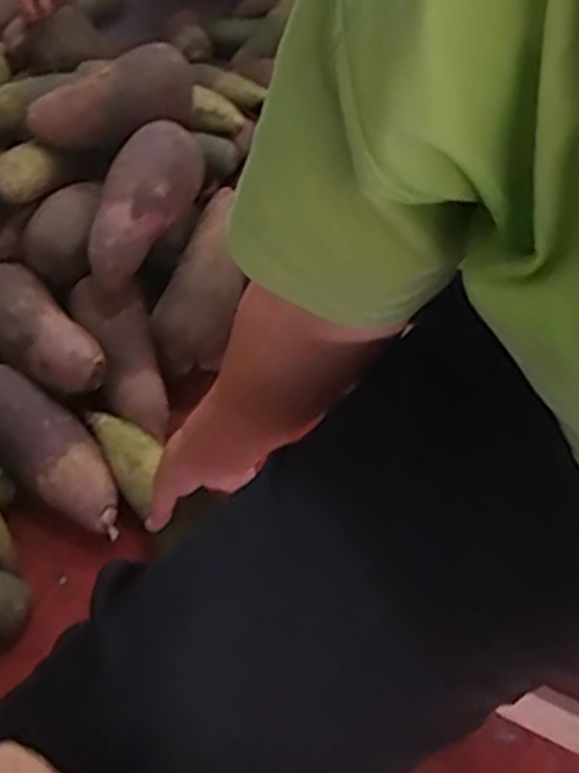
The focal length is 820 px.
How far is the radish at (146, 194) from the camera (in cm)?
77.4
